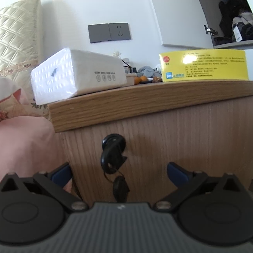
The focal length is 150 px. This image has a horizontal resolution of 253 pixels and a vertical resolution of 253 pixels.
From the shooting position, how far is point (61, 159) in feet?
0.95

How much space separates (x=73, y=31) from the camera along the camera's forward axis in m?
0.46

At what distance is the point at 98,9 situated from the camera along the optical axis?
465mm

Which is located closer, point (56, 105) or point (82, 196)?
point (56, 105)

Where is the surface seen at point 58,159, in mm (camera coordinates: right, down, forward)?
(-145, 70, 277)

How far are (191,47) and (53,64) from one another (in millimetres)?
721

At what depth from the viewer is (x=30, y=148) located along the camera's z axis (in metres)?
0.20

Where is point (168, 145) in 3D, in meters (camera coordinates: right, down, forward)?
(0.046, 0.020, 0.154)

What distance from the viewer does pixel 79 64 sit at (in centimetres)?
14.3

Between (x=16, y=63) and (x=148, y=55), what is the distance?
1.703 feet

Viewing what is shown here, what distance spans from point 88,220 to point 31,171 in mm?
173

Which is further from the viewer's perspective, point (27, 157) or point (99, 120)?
point (27, 157)

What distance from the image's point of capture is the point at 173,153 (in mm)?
159

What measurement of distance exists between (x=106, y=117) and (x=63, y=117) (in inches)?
1.42

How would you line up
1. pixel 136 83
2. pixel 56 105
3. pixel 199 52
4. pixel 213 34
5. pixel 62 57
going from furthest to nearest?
pixel 213 34, pixel 136 83, pixel 199 52, pixel 62 57, pixel 56 105

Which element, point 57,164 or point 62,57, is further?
point 57,164

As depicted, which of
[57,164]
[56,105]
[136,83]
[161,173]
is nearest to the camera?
[56,105]

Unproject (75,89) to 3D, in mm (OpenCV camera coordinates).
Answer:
(-54, -40, 143)

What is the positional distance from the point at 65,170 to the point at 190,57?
0.24 m

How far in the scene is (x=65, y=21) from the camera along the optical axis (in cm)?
44.0

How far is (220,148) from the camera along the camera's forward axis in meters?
0.18

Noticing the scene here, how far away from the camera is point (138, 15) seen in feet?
1.69

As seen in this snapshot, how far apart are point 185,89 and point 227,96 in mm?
77
